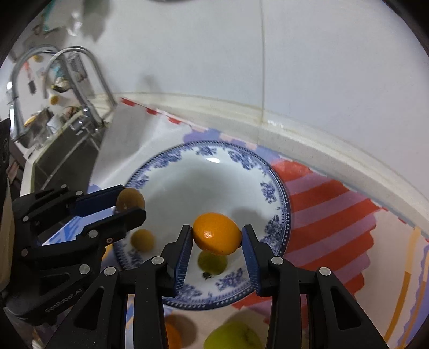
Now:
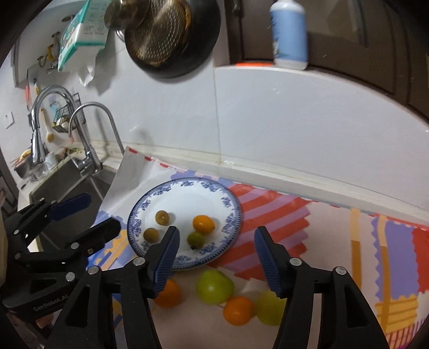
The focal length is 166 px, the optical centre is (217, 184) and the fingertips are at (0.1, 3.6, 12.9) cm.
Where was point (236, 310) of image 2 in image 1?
out of view
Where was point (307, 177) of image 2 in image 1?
[383, 172]
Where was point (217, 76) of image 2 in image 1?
out of view
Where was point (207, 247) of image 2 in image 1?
[229, 276]
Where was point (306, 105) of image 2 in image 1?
out of view
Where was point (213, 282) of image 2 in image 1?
out of view
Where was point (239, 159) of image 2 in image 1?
[292, 122]
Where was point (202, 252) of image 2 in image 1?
[221, 284]
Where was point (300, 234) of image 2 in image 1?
[363, 259]
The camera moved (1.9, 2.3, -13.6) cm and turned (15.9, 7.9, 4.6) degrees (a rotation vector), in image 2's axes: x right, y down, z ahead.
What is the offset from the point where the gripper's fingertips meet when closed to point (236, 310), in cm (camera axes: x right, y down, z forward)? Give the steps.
Same point in image 1: out of view, so can't triangulate
Estimated depth ~ 15.0 cm
Right of the camera ~ 2.2 cm
Down from the camera ~ 14.6 cm
Offset = (right, down, depth) - fingertips = (2.2, 14.6, 15.0) - (0.1, 3.6, 12.9) = (2.1, 11.0, 2.1) cm
Is that point where the fingertips would close? no
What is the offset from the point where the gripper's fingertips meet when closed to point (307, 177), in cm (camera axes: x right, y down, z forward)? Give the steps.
Same point in image 1: (383, 172)
Lens distortion: too large to triangulate
Estimated depth ~ 29.5 cm
Right of the camera ~ 18.0 cm
Down from the camera ~ -1.3 cm
Offset = (right, down, depth) - fingertips = (18.0, -1.3, 29.5) - (0.1, 3.6, 12.9) = (17.9, -4.9, 16.6) cm
Is that point where the fingertips would close? no
